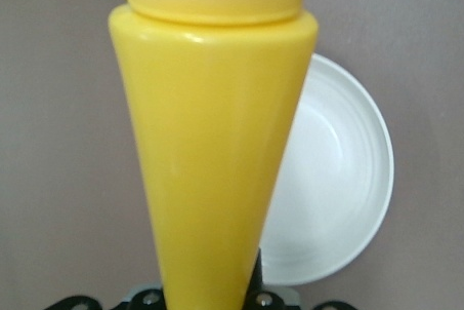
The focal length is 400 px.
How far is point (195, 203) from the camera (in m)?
0.075
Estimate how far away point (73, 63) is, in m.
0.416
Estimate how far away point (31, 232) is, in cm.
42.6
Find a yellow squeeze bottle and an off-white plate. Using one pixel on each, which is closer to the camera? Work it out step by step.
Yellow squeeze bottle: at (215, 34), depth ~ 6.1 cm
Off-white plate: at (335, 178), depth ~ 33.9 cm
Depths: 6.1 < 33.9
Answer: yellow squeeze bottle
